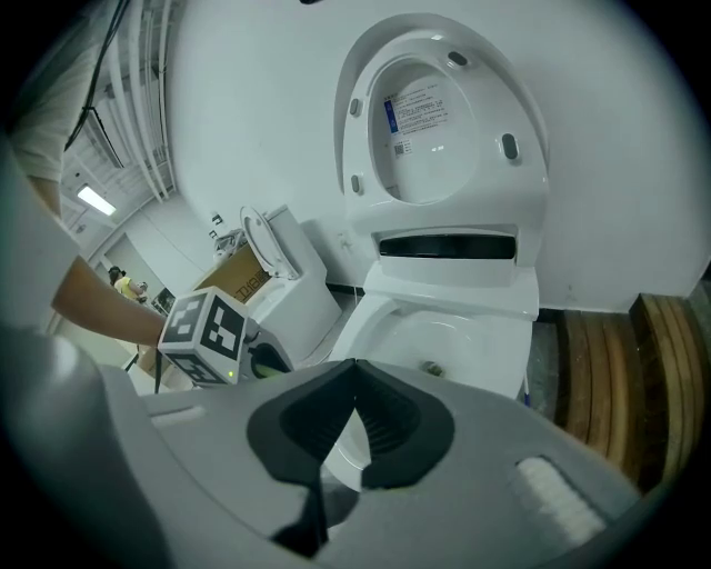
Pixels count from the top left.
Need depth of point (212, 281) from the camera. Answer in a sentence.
Point (212, 281) has a depth from the camera of 78 cm.
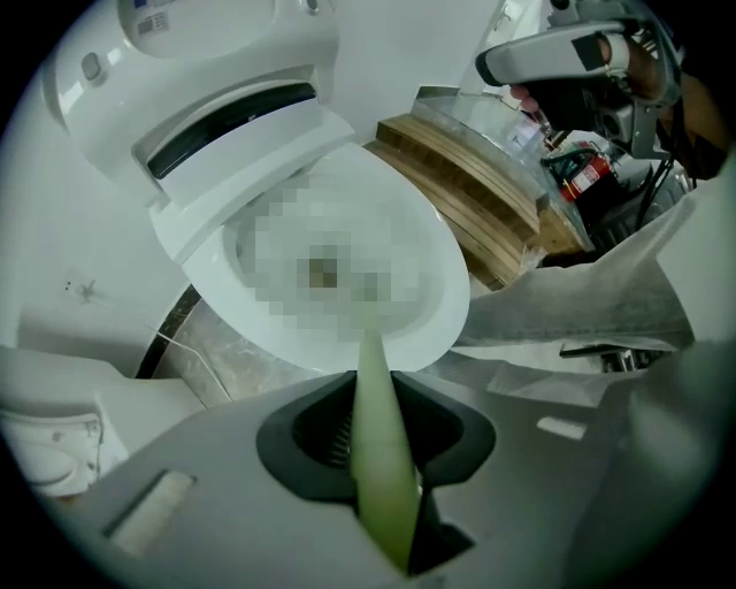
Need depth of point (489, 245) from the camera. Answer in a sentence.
Point (489, 245) has a depth from the camera of 69 cm.
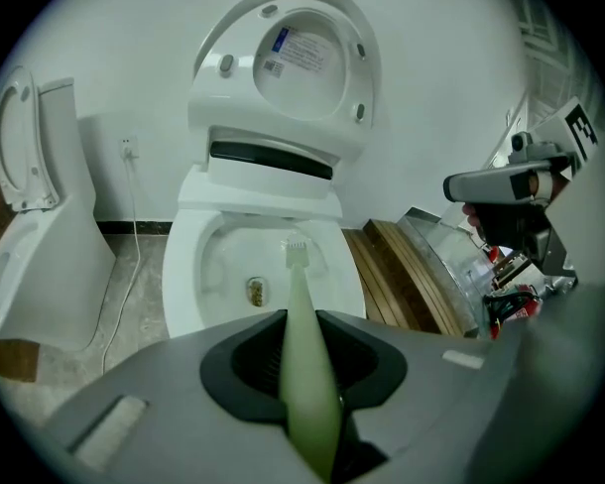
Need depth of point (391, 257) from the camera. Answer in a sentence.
Point (391, 257) has a depth from the camera of 84 cm.
